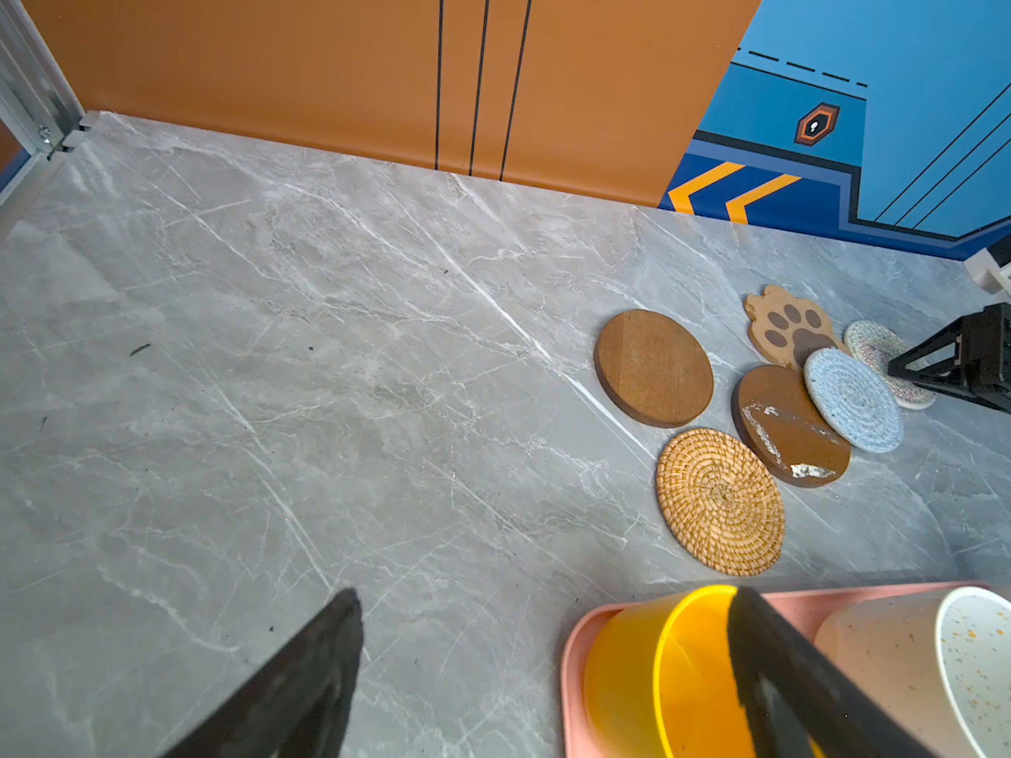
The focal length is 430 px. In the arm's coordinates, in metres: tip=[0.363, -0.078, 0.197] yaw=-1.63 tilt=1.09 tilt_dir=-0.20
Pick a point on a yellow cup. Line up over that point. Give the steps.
Yellow cup: at (651, 670)
Where the gripper would land: (461, 660)
Offset right in the picture: about 0.069 m
Offset up in the picture: about -0.008 m
Picture right, in the arm's axes = (cos(yaw), sin(yaw)) = (cos(-1.63), sin(-1.63)) = (-0.059, -0.998)
Picture up, in the arm's axes = (-sin(yaw), cos(yaw)) = (0.998, -0.059)
Move = offset right * picture right + offset up * picture up = 0.069 * (-0.059, -0.998) + (-0.008) * (0.998, -0.059) = (-0.012, -0.068) m
Goal = tip + move = (0.363, -0.078) + (-0.012, -0.068) = (0.351, -0.146) m
Length of the move = sqrt((-0.012)^2 + (-0.068)^2) = 0.069 m
Lined up before moving (within 0.02 m)? 0.069 >= 0.02, so no
